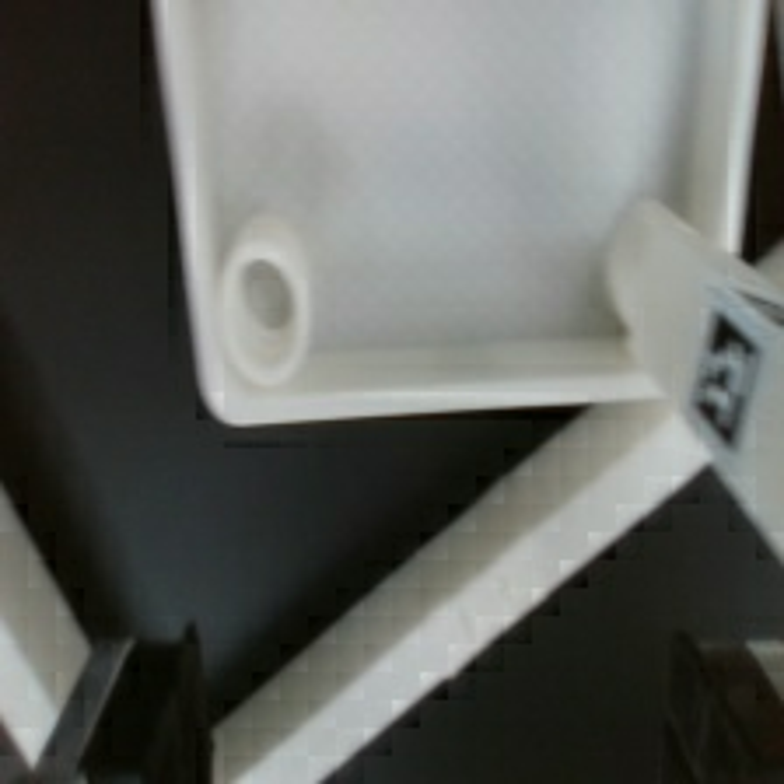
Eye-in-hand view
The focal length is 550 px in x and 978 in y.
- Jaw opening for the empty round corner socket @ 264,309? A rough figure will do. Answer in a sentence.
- To grasp the empty round corner socket @ 264,309, the gripper must open about 32 millimetres.
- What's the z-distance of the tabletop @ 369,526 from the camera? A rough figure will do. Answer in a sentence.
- As far as I can tell, the tabletop @ 369,526 is 269 millimetres from the camera.
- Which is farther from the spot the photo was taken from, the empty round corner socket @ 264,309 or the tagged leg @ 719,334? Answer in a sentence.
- Comparing the tagged leg @ 719,334 and the empty round corner socket @ 264,309, the more distant object is the empty round corner socket.
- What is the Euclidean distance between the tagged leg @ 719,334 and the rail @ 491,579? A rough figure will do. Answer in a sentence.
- The vector from the tagged leg @ 719,334 to the rail @ 491,579 has a length of 109 millimetres.
